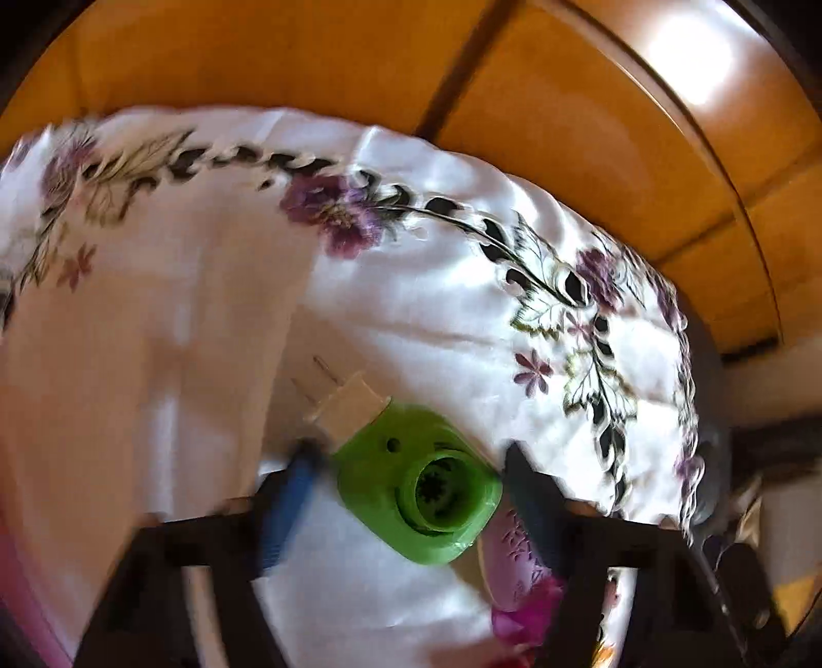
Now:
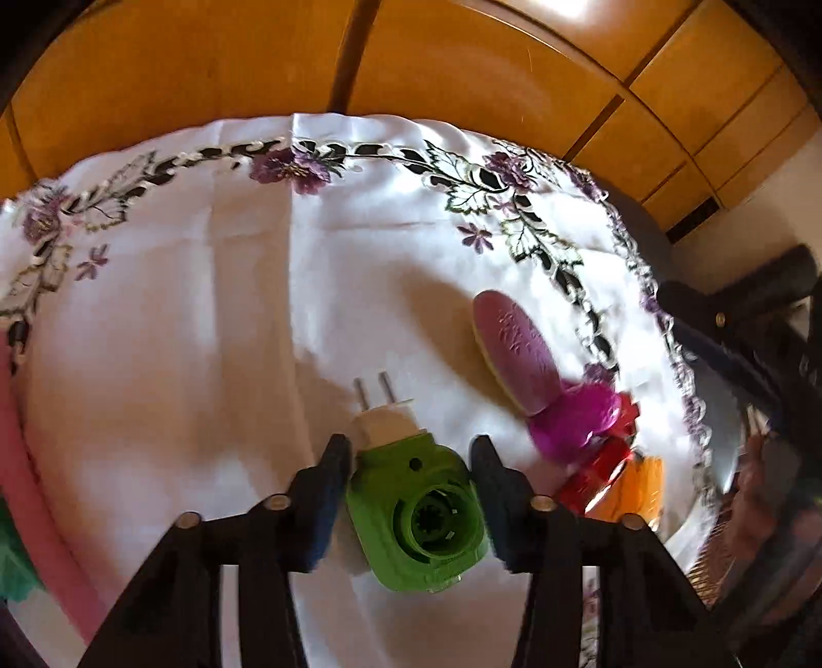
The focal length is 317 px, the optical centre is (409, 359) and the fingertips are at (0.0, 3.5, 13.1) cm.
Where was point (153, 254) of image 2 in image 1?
[136, 281]
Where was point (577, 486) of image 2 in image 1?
out of view
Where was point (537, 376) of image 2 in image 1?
[525, 584]
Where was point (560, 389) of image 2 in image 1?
[546, 592]
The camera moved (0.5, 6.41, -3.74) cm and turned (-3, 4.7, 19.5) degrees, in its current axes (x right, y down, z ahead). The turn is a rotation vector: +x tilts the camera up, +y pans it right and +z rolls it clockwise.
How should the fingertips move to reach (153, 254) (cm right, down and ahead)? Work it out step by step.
Same point in image 1: (136, 281)
Lens distortion: too large to triangulate
Depth by eye ≈ 12.6 cm
Right of the camera ≈ -14.2 cm
Down from the camera ≈ -5.8 cm
From the fingertips = (right, down, depth) - fingertips = (-14.2, -5.8, 12.6) - (0.0, 3.5, 13.1) = (-14.2, -9.3, -0.5) cm
Between the fingers? no
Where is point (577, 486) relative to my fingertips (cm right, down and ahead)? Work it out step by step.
Same point in image 1: out of view, so can't triangulate
Depth by eye ≈ 14.5 cm
Right of the camera ≈ 9.2 cm
Down from the camera ≈ 6.9 cm
From the fingertips = (right, down, depth) - fingertips = (9.2, 6.9, 14.5) - (0.0, 3.5, 13.1) = (9.2, 3.4, 1.4) cm
Between the fingers? no
